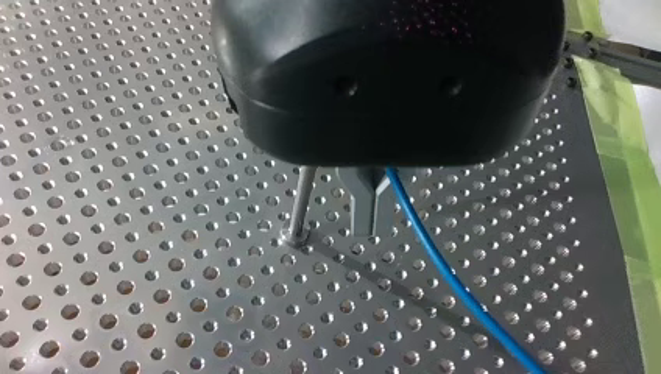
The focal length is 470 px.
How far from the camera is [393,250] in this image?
0.992ft

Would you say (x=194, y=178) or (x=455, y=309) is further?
(x=194, y=178)

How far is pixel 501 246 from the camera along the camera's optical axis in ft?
1.05

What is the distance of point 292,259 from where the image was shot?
0.29 metres

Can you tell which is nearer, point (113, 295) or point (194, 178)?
point (113, 295)

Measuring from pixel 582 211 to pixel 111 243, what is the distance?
0.32 meters

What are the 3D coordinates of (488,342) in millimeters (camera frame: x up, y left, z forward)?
(-82, -89, 278)

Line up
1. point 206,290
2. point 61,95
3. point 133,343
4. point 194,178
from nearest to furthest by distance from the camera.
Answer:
point 133,343 → point 206,290 → point 194,178 → point 61,95

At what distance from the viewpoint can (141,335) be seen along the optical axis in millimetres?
248

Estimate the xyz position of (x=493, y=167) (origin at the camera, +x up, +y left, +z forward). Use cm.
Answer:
(2.6, -12.0, 36.2)

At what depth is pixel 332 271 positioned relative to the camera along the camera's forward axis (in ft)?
0.94

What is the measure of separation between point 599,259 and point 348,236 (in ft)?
0.58

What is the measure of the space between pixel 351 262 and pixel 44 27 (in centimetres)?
29.9

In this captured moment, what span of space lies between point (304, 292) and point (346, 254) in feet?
0.12

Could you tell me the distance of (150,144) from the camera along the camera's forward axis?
0.32 metres

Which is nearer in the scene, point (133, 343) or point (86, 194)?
point (133, 343)

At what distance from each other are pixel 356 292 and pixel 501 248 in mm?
108

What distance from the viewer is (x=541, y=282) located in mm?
308

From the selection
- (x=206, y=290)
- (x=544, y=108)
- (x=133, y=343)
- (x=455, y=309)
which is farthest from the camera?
(x=544, y=108)

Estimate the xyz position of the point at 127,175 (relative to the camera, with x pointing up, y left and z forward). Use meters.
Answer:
(0.017, 0.132, 0.301)

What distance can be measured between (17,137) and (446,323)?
11.43 inches

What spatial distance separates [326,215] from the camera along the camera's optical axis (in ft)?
1.02

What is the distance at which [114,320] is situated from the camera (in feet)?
0.82
